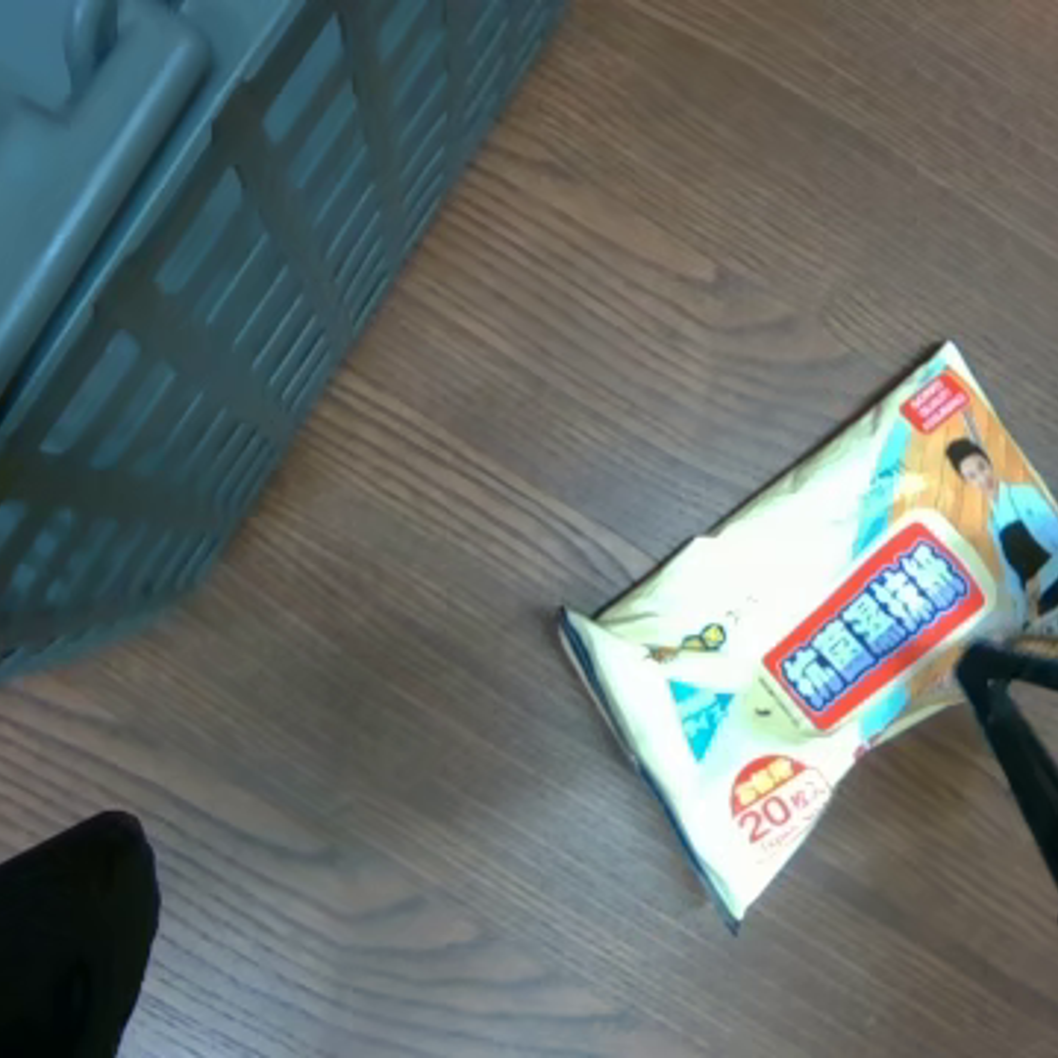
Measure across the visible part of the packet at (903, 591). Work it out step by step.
True span ~ 19.9 cm
Endpoints: (640, 774), (1046, 493)
Span in the image = sqrt((1046 - 640)**2 + (774 - 493)**2) = 494 px
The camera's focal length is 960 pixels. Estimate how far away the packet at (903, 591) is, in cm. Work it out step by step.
Depth = focal length * true span / span in the image = 960 * 19.9 / 494 = 38.7 cm
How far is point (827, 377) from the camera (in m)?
0.41
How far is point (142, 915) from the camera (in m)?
0.09
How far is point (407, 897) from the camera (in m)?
0.37
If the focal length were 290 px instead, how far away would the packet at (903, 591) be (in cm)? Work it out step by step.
Depth = focal length * true span / span in the image = 290 * 19.9 / 494 = 11.7 cm
